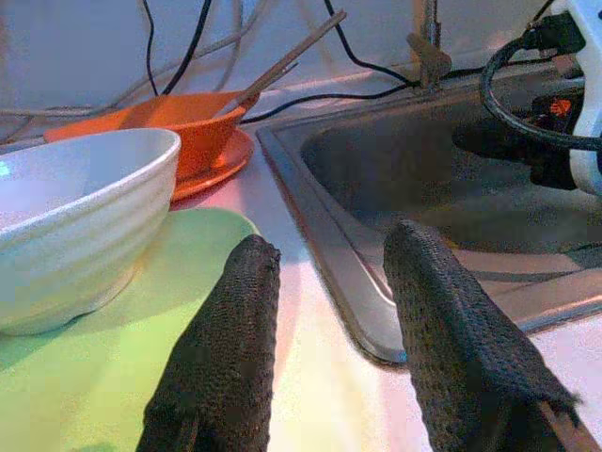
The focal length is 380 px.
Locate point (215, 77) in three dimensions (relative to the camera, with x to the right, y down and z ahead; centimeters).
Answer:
(-11.6, -20.5, 51.7)

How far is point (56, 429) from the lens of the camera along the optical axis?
14.2 centimetres

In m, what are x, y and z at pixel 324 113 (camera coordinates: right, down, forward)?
(0.032, -0.155, 0.516)

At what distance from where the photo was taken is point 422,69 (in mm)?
510

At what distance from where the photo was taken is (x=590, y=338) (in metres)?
0.154

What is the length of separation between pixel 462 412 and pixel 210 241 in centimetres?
18.8

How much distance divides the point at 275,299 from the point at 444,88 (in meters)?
0.557

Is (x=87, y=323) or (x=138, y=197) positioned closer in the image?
(x=138, y=197)

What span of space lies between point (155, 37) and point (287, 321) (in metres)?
0.437

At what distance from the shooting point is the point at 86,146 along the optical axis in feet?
0.799

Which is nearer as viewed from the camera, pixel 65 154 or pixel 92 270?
pixel 92 270

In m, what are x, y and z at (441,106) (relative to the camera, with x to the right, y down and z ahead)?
(0.191, -0.165, 0.515)

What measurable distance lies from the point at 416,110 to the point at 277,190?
286mm

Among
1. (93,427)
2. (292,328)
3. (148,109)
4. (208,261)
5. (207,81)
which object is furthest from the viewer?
(207,81)

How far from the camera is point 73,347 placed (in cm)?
17.8

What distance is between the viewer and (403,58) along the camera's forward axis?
56.0cm

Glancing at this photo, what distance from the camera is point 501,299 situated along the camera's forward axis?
0.564ft

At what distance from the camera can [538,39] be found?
209mm

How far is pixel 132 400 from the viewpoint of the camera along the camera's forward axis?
14.8cm

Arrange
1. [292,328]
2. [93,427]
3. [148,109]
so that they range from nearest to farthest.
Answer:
1. [93,427]
2. [292,328]
3. [148,109]

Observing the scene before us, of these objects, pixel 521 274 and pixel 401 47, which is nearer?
pixel 521 274

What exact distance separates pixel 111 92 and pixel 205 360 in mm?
517

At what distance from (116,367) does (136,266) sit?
0.077 m
